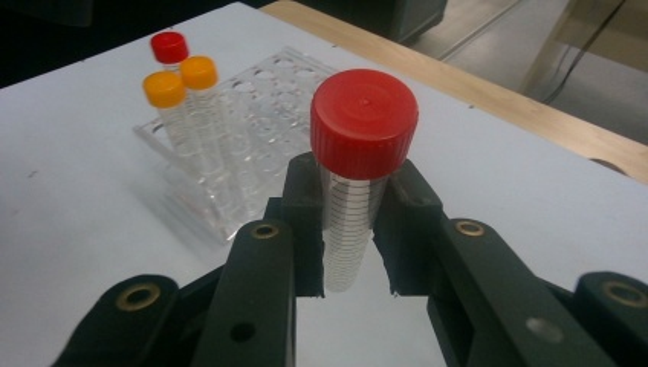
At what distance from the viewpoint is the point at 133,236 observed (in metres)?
0.26

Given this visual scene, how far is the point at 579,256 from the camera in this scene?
10.24 inches

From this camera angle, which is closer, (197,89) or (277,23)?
(197,89)

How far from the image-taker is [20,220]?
0.850ft

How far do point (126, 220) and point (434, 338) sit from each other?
0.808ft

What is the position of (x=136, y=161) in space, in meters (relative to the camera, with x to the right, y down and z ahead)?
(-0.171, -0.021, 0.304)

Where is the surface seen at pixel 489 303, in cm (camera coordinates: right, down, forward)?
(2.7, 1.9, 5.2)

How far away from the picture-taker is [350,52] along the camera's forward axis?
0.48 meters

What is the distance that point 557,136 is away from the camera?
15.14 inches

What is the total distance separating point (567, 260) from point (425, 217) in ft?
0.83

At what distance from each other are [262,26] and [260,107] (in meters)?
0.29

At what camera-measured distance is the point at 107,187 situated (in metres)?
0.28

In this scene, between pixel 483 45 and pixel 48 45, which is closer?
pixel 48 45

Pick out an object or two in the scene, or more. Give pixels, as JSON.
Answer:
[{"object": "red-capped clear plastic tube", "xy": [359, 176]}]

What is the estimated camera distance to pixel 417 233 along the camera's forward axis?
78 mm

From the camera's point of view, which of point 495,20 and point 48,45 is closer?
point 48,45

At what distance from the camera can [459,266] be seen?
6.5cm

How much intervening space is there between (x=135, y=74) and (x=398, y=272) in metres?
0.42
